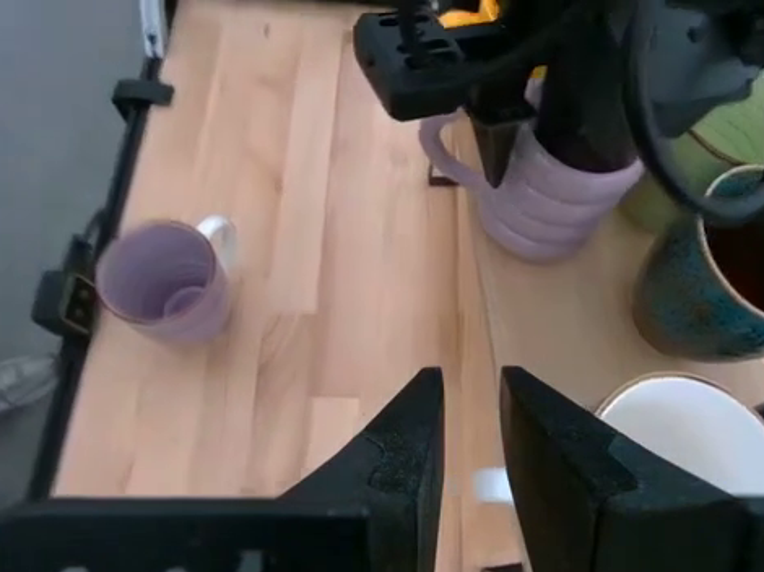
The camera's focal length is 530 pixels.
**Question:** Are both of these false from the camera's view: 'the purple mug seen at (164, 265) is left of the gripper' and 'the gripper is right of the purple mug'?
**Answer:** No.

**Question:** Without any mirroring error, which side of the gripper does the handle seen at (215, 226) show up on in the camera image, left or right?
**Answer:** Left.

